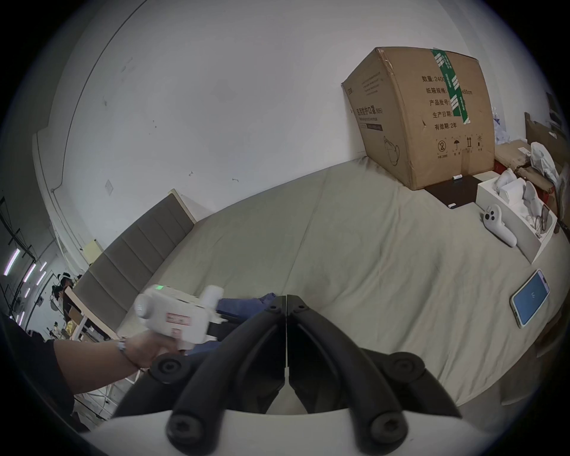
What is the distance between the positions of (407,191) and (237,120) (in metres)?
1.040

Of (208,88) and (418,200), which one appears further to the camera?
(208,88)

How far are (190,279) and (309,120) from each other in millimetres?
1074

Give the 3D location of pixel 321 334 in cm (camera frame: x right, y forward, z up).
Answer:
(1.7, 6.5, -4.8)

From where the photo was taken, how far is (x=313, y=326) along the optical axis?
7.2cm

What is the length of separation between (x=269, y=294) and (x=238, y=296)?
10.6 cm

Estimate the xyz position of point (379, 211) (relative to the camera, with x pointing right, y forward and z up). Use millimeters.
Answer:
(291, 466, 51)

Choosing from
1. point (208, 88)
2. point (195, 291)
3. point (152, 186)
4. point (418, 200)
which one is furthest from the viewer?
point (152, 186)

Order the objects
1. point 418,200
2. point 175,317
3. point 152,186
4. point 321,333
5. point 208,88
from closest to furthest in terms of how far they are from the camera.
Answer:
point 321,333 < point 175,317 < point 418,200 < point 208,88 < point 152,186

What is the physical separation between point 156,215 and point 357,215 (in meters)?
1.316

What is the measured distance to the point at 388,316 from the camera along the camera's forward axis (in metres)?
0.232

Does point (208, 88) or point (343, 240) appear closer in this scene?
point (343, 240)

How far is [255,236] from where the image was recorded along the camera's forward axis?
26.51 inches

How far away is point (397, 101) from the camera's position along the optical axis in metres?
0.333

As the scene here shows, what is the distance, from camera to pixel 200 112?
0.900 metres

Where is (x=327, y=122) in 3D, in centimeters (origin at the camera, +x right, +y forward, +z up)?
(26.3, 88.9, 65.1)

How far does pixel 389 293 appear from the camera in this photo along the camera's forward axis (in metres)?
0.265

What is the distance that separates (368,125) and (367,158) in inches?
9.80

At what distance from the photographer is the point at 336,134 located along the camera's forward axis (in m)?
0.924

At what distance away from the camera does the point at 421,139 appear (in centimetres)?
37.2

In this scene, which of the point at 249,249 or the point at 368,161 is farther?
the point at 368,161

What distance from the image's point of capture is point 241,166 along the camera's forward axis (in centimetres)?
111.8

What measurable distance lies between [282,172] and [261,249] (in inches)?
27.78
